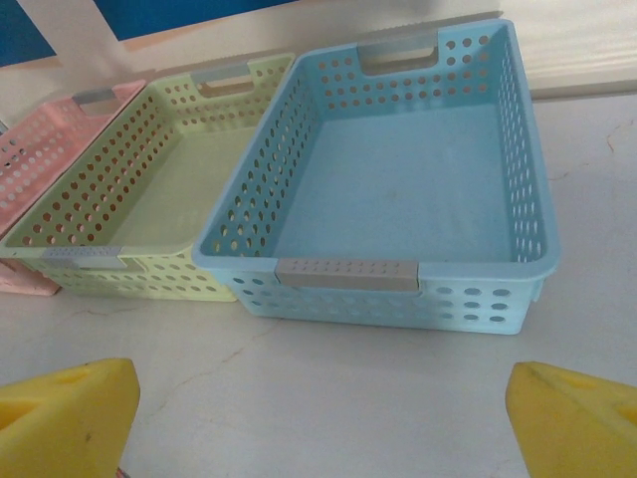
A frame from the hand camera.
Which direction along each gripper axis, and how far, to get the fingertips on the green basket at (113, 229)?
Left: 9.1 inches; down: 4.5 inches; forward: 12.7 inches.

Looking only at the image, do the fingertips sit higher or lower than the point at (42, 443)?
Higher.

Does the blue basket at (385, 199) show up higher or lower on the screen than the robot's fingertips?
Higher.

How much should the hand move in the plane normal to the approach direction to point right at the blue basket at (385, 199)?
Right: 2.3 inches; down: 2.2 inches.

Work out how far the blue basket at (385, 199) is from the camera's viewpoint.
13.9 inches.

